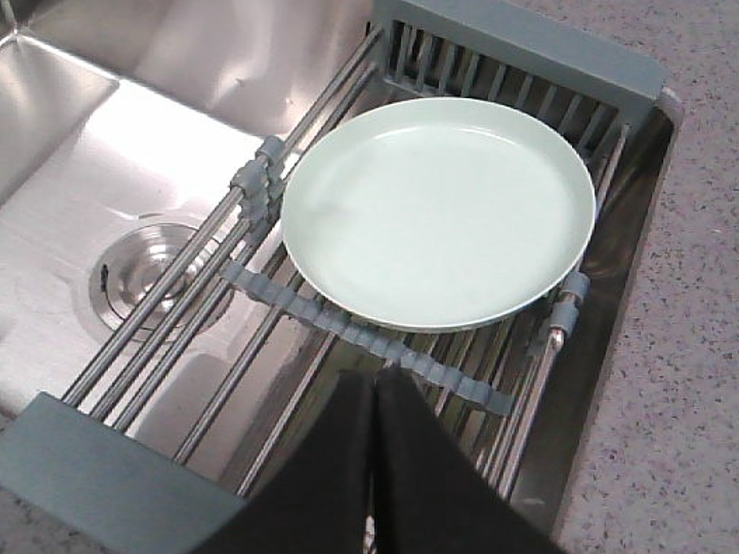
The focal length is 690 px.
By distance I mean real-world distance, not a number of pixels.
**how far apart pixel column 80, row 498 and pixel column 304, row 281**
Approximately 7.5 in.

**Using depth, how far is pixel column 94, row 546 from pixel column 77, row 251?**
Somewhere around 14.0 in.

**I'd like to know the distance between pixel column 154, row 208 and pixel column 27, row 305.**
I'd say 4.8 in.

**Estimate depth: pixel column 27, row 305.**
Pixel column 27, row 305 sits about 21.1 in away.

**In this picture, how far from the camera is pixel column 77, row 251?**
22.1 in.

